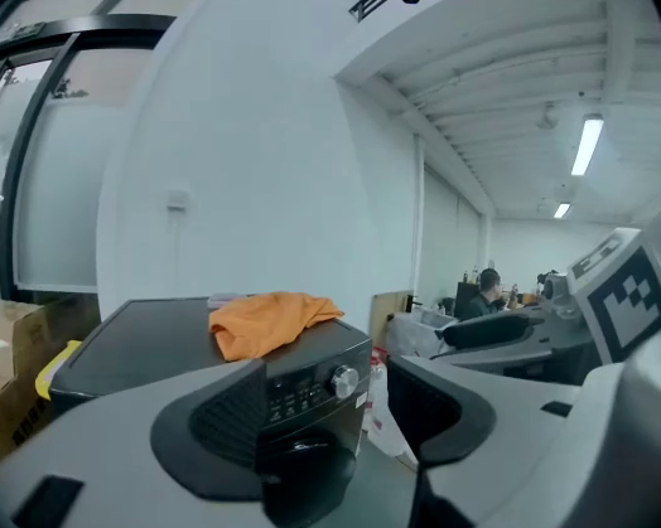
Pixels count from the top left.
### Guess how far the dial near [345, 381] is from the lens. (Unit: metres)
0.33 m

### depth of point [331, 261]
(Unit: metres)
1.24 m

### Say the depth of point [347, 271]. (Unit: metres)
1.33 m

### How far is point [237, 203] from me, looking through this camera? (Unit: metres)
0.89 m

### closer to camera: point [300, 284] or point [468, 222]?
Point [300, 284]

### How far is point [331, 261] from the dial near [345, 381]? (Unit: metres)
0.94 m

